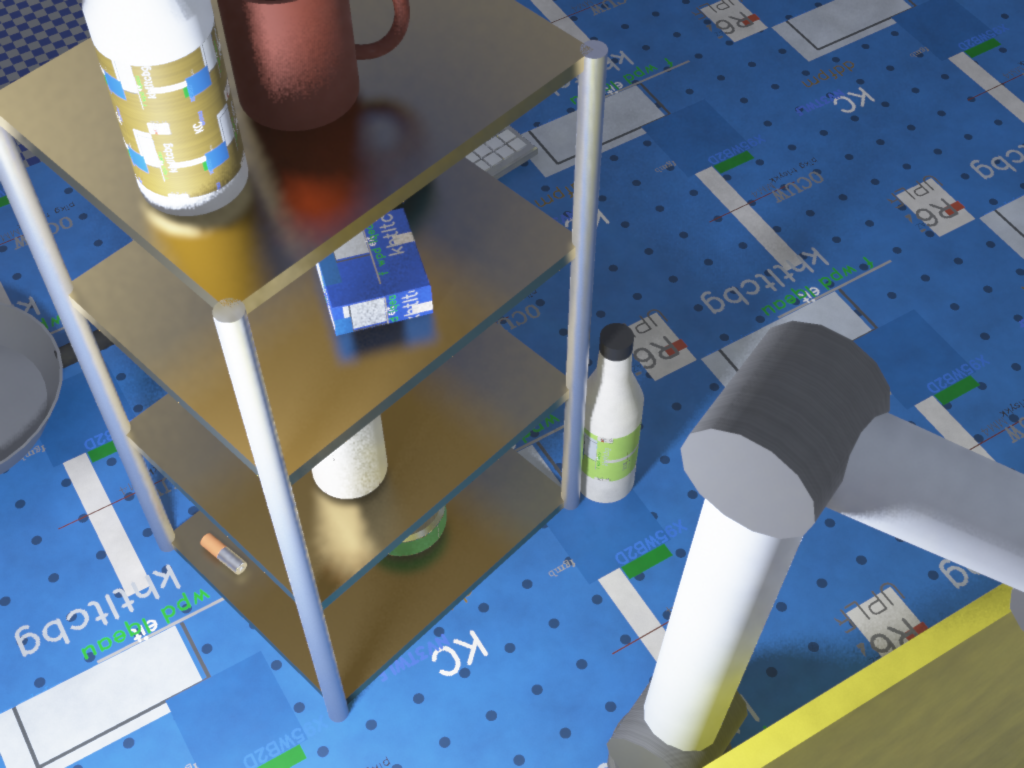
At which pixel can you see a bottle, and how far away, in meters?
(611, 419), 1.263 meters

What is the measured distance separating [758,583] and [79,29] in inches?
90.04

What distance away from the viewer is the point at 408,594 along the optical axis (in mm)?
1305

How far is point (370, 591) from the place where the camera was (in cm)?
130.7

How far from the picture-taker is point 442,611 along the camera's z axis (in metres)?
1.29

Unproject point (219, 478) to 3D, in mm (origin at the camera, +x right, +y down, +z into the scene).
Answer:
(-246, 79, 1161)

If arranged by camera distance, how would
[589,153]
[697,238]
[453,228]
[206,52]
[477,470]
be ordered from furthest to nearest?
[697,238]
[477,470]
[453,228]
[589,153]
[206,52]

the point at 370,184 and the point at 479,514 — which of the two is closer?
the point at 370,184

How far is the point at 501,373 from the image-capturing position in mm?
1224

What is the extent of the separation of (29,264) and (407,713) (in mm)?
703

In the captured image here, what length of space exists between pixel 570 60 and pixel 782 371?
11.29 inches

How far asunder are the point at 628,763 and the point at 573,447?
0.967ft

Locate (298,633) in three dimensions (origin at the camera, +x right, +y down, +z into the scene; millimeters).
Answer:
(-198, 231, 1282)

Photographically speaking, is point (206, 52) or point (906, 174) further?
point (906, 174)

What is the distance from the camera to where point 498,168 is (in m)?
1.63

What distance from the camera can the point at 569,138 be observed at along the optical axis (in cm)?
168.1

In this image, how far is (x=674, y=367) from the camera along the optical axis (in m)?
1.48

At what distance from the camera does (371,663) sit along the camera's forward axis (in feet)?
4.15
